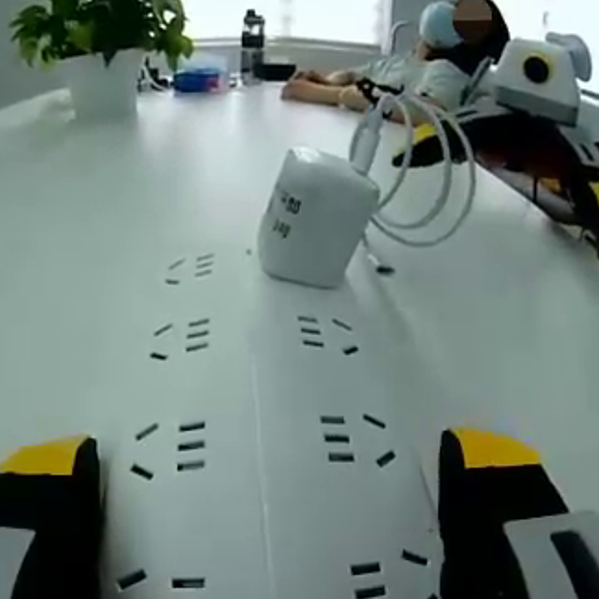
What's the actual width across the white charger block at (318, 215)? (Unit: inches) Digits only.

1.5

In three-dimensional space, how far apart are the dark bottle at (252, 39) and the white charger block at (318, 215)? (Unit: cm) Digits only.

113.6

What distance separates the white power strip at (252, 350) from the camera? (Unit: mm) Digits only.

126

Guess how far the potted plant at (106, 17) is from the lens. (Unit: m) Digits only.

0.543

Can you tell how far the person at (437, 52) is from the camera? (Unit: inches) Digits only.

30.7

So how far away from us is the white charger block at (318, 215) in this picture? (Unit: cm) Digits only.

14.8

